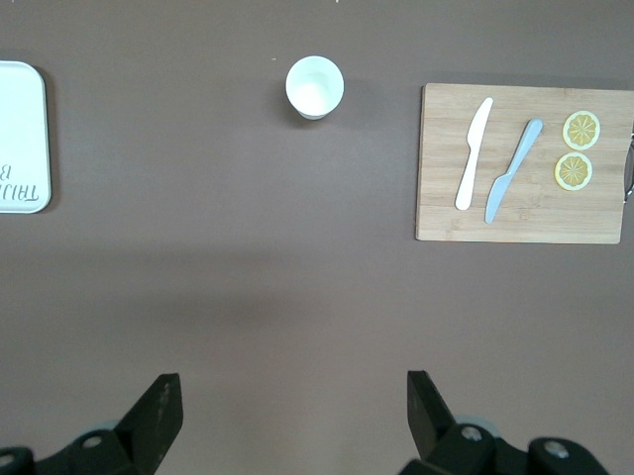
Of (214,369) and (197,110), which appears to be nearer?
(197,110)

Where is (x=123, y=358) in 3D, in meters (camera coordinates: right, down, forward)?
(-0.317, 0.194, 0.616)

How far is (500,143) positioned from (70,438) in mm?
838

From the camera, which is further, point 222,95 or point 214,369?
point 214,369

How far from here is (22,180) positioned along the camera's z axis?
1.900 ft

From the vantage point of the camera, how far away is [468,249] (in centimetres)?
61.4

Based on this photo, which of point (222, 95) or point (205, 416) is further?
point (205, 416)

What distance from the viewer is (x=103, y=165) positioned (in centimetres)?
58.4

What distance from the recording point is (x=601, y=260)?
0.622 meters

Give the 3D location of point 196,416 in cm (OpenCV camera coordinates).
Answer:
(-20.3, 29.3, 63.0)

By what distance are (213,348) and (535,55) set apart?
2.244 feet

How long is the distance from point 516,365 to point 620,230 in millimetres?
274

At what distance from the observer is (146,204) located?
0.592 metres

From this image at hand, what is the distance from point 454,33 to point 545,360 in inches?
21.64

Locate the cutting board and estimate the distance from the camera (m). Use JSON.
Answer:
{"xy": [446, 213], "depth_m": 0.595}

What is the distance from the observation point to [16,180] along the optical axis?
579 millimetres

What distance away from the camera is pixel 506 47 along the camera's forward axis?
583 mm

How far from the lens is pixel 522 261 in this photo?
61.8 centimetres
